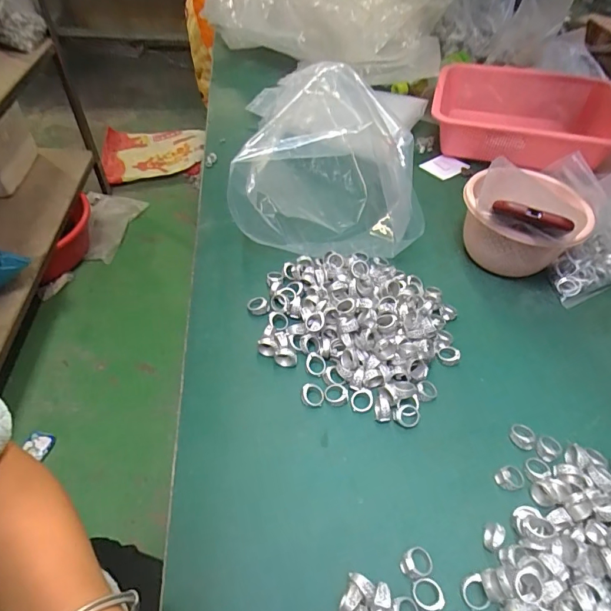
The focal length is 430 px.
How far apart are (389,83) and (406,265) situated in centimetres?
43.3

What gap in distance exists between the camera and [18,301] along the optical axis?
1147mm

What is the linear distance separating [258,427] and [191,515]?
9.0cm

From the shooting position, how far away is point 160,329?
146.0cm

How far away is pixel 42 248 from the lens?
1.274m

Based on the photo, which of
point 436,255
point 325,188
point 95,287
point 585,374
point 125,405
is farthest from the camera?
point 95,287

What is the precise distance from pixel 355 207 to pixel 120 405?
2.996 feet

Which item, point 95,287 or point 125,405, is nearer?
point 125,405

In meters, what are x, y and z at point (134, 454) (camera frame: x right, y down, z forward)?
(-0.425, 0.371, 1.074)

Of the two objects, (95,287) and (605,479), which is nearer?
(605,479)

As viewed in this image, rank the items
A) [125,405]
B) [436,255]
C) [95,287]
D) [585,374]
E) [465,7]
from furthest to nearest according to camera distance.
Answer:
[95,287]
[125,405]
[465,7]
[436,255]
[585,374]

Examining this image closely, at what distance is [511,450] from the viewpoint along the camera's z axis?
402 millimetres

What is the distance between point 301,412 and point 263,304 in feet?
0.447

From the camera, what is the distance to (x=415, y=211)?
21.64 inches

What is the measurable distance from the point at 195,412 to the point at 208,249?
235 mm

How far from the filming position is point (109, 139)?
208.2 centimetres

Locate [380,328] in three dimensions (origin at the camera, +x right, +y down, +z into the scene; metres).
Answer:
(0.077, 0.023, 0.441)

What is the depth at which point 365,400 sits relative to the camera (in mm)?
419

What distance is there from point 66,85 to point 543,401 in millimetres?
2079

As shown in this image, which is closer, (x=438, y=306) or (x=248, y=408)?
(x=248, y=408)

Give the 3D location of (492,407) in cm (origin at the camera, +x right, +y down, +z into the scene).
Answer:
(18.8, 10.2, 43.3)

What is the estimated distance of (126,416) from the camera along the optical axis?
1.149 m

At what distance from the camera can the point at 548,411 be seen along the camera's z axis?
434 millimetres
